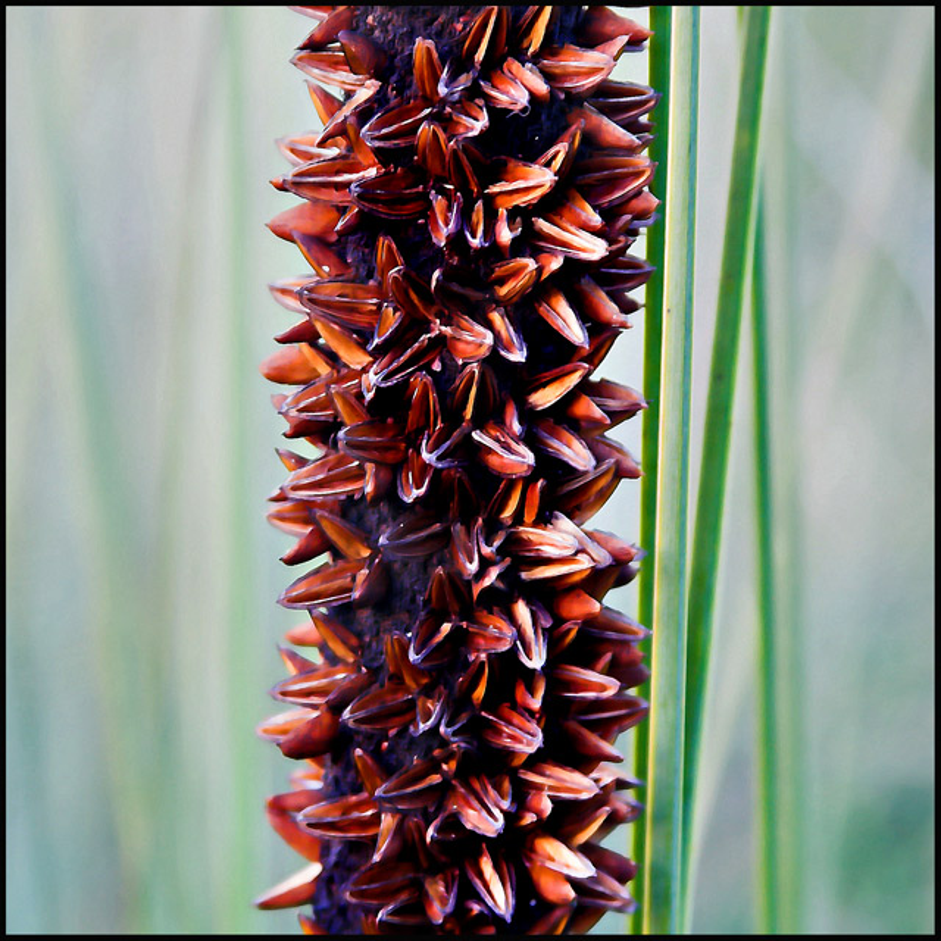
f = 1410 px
How far is the reddish brown seed at (575, 69) located from the spot at (427, 191), in centimeters?
Somewhere around 2.6 cm.

How far away does the spot at (678, 427) sit from the point where this was shot, in centimeters?
About 19.2 cm.

how far away is the spot at (580, 197) from the camera in this shot
Give it in centimeters.
Estimated at 18.9 cm.

How far are the grass stem at (719, 403) and the vertical plant stem at (672, 485) from each other, in centimeters?
They're about 2.0 cm apart.

Please report the distance between the lens and the reddish brown seed at (575, 69). Give it in centimeters.
Close to 18.8 cm.

Tell me how far into the scene the grass stem at (719, 403) sits, measured from the camera. Give it in centimeters.
20.7 cm, roughly.

distance from camera to the vertical plant stem at (672, 485), in centimeters?
Its depth is about 19.3 cm.

The spot at (427, 191): more than 10 cm from the lens or not? Yes or no?
Yes

